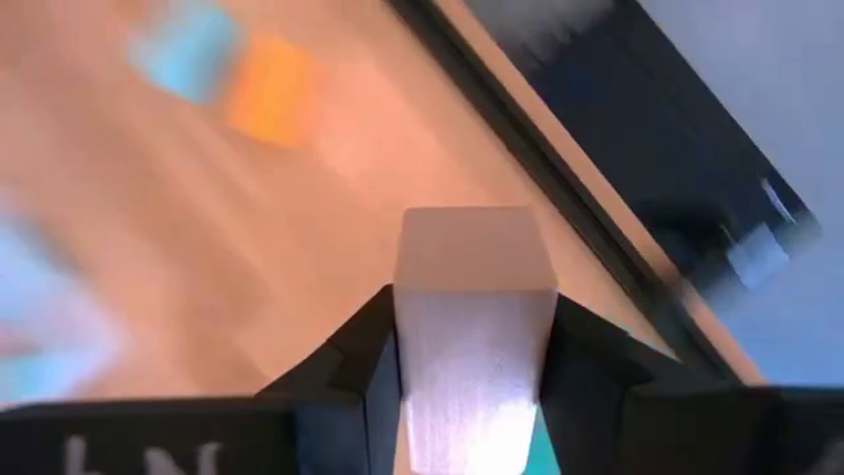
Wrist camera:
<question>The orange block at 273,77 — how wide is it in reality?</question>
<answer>6cm.</answer>
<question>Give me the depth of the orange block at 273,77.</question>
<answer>28cm.</answer>
